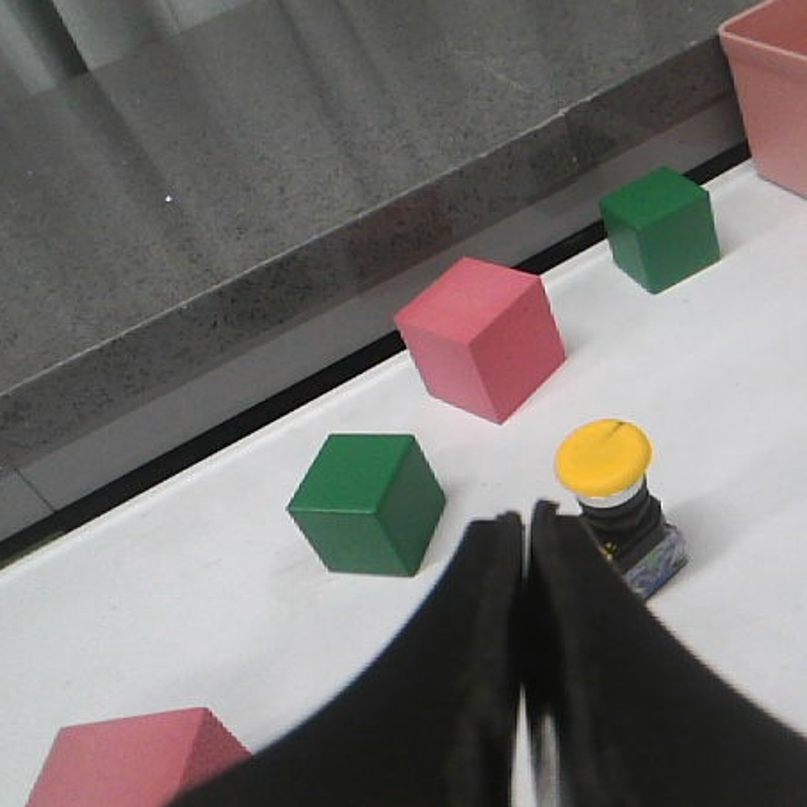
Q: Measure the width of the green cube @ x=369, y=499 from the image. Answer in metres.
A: 0.075 metres.
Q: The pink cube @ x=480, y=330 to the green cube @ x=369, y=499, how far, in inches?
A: 4.2 inches.
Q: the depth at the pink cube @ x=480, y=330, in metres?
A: 0.449 metres.
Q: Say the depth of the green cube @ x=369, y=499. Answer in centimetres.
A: 39.4 centimetres.
